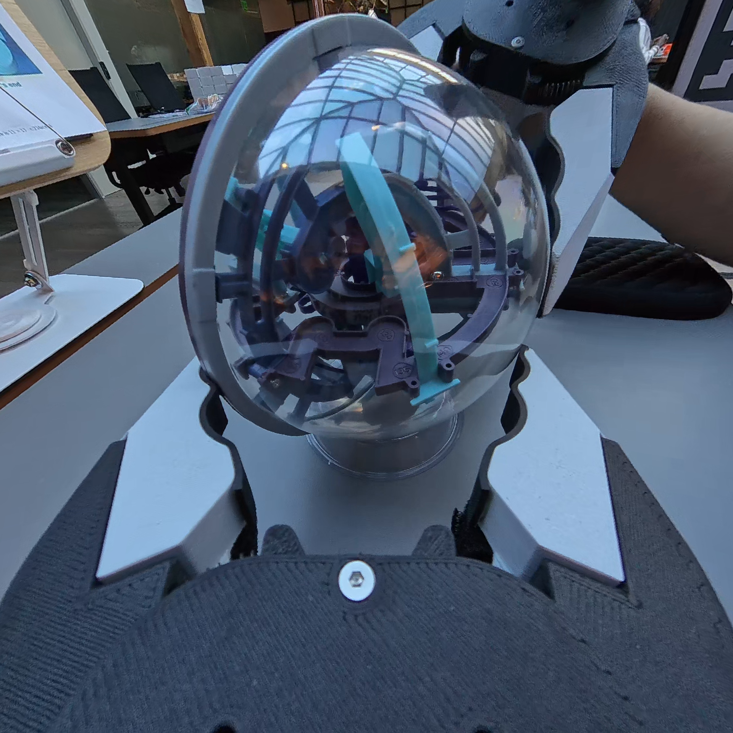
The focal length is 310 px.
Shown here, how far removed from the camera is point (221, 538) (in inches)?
2.65

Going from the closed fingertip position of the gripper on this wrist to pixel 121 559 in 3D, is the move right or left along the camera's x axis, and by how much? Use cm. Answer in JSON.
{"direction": "left", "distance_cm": 4.5}

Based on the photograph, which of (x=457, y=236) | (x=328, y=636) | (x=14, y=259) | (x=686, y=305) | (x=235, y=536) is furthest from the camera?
(x=14, y=259)

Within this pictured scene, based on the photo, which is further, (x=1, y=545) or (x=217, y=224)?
(x=1, y=545)

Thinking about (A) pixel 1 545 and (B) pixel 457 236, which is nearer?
(B) pixel 457 236

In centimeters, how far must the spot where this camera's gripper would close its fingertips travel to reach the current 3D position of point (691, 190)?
28.9

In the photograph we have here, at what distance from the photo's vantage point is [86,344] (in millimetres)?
297

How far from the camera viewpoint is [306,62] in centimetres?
8.4

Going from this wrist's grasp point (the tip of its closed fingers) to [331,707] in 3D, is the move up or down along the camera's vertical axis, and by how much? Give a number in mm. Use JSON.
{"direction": "down", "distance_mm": 57}

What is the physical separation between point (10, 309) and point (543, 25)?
1.695 feet

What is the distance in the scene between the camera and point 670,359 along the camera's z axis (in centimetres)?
23.2

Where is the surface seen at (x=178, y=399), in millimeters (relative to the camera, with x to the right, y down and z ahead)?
(-58, 10, 95)

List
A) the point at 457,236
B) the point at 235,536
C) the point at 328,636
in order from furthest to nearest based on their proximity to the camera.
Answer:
the point at 457,236 > the point at 235,536 > the point at 328,636

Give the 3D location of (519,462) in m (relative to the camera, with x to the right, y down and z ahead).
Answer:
(0.037, 0.023, 0.074)

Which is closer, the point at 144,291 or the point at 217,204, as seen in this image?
the point at 217,204

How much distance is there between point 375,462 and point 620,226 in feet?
1.50

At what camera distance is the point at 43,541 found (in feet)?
0.20

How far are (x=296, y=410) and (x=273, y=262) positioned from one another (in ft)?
0.16

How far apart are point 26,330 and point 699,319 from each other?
62.3 cm

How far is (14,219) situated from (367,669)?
17.195 feet

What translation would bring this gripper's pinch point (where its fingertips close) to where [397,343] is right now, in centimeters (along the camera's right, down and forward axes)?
(1.0, 0.7, -5.4)

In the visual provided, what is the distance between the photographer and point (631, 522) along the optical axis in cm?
6.2

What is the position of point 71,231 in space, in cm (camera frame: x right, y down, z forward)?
(-283.4, -129.9, 295.9)

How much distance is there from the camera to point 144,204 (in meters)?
2.06

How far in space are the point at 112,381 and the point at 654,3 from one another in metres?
5.04

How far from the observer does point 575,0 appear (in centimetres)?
14.0

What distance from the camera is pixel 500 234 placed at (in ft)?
0.33
